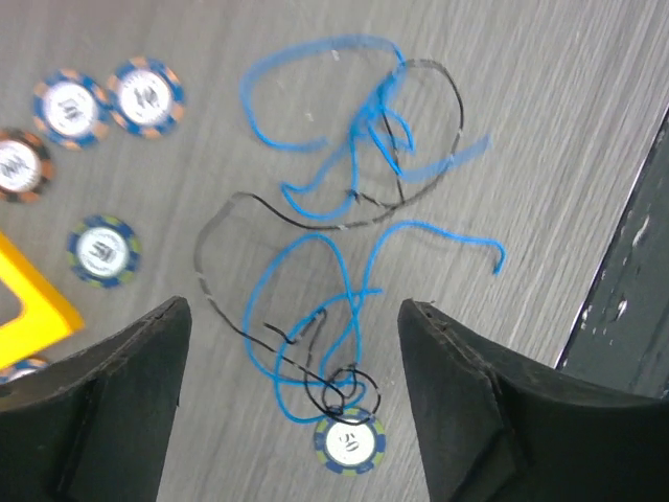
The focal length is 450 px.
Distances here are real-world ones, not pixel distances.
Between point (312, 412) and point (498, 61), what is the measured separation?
0.214m

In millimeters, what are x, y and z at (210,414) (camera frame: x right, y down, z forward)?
(-71, 93, 252)

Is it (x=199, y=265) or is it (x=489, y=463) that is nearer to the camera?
(x=489, y=463)

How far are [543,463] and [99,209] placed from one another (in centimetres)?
24.2

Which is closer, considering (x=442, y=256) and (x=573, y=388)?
(x=573, y=388)

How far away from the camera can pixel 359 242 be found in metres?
0.245

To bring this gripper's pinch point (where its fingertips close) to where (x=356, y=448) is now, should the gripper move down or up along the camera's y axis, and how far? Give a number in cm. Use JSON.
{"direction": "down", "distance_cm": 9.2}

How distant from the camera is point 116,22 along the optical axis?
0.760ft

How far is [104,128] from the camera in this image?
0.236 metres

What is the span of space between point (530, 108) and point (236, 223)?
167 mm

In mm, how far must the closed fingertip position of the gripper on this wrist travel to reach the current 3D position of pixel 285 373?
115

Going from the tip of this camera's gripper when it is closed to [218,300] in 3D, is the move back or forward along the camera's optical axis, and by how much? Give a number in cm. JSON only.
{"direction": "forward", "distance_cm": 9.8}

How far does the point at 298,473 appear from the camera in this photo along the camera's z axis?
257 mm

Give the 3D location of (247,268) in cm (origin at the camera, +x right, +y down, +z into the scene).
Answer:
(-4.8, 0.9, 24.5)

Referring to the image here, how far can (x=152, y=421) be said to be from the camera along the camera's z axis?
107 millimetres

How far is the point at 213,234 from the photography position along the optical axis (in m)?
0.243

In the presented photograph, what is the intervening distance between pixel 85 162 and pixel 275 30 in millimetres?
124

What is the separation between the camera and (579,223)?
24.7 cm

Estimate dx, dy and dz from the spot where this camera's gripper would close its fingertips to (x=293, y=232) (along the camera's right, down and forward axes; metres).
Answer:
(-0.011, -0.029, 0.095)

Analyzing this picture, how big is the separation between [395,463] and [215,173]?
191mm

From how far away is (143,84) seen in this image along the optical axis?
23.4 cm

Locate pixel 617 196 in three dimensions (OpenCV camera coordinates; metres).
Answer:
(0.150, -0.029, 0.246)

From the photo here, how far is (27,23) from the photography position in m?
0.231

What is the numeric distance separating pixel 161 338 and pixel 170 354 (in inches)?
0.44
